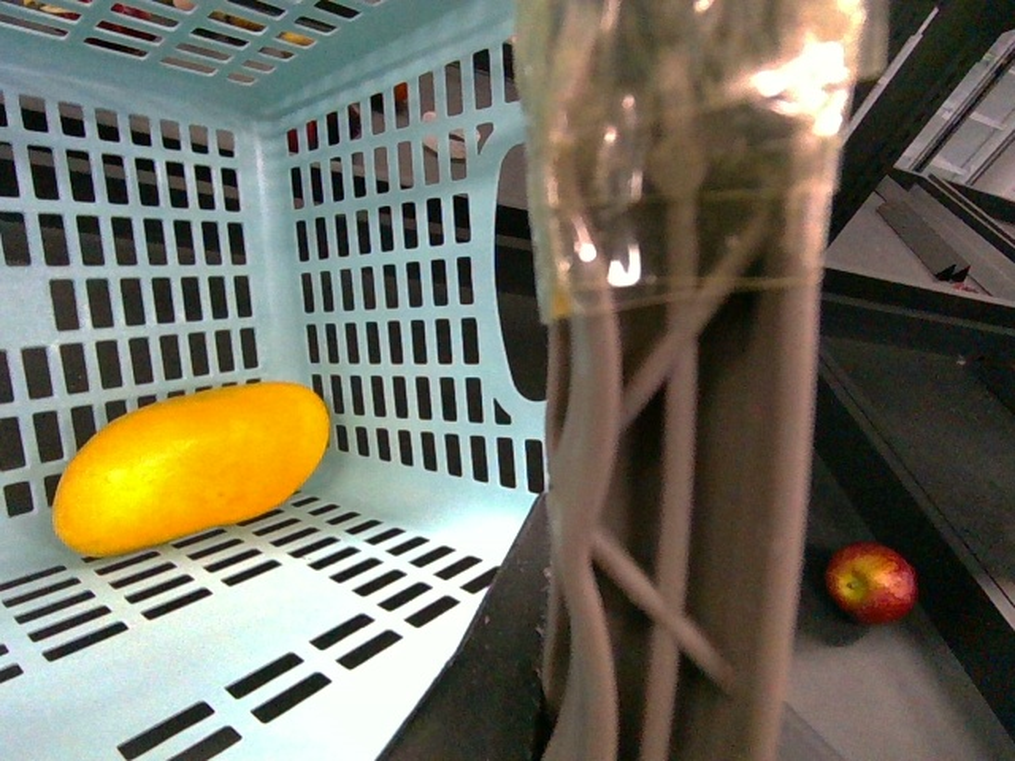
A gripper closing on the mango located at 192,466 needs an opening of about 2 in.
The distance between the lens and the mango located at 192,466 is 10 in.
The red apple located at 871,582 and the mango located at 192,466 sit about 24 in from each other.
